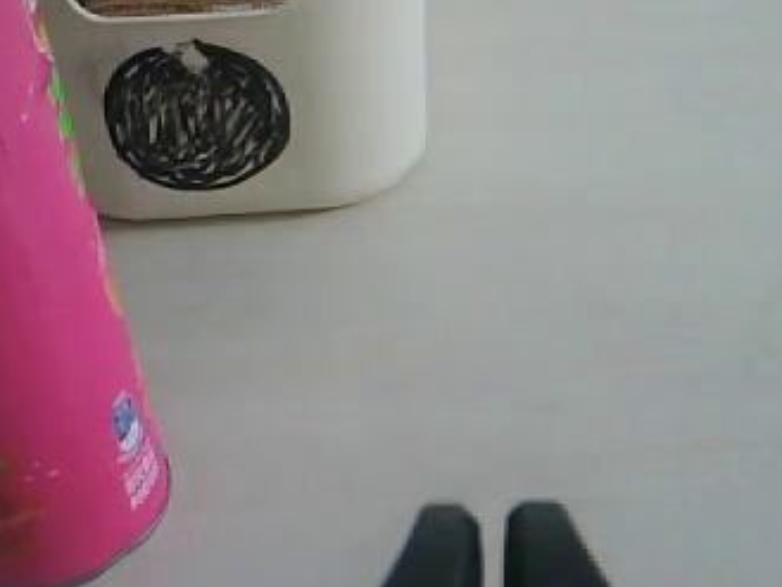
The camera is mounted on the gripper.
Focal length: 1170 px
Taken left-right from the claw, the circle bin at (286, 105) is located 7.8 cm left.
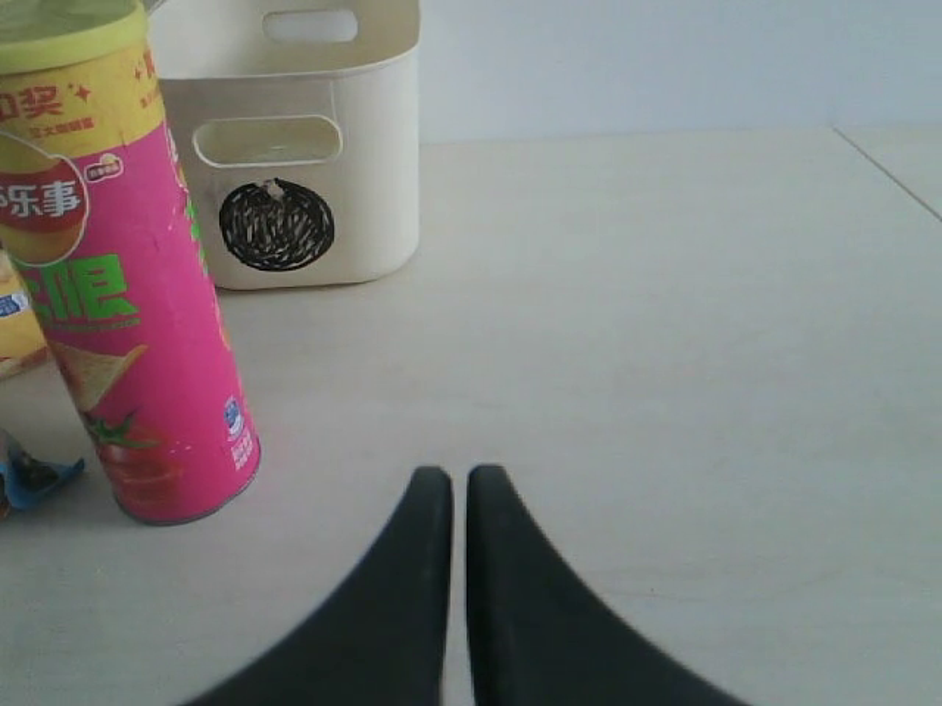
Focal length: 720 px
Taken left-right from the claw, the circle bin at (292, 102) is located 8.9 cm left.
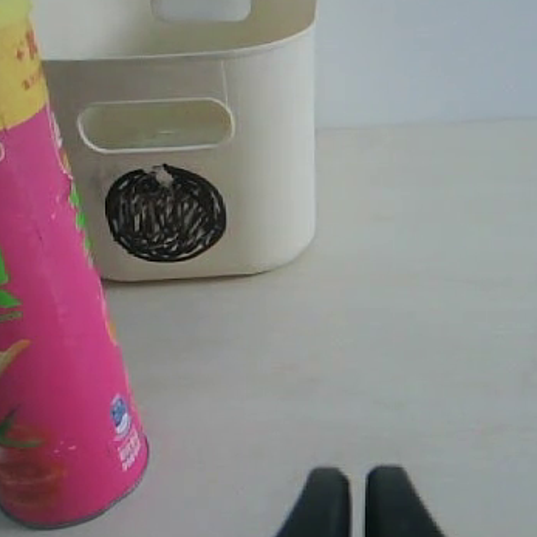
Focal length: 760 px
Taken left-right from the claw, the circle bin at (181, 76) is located 8.8 cm left.
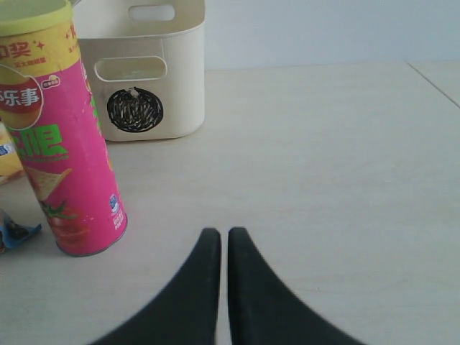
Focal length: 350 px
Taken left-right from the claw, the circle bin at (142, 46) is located 8.8 cm left.
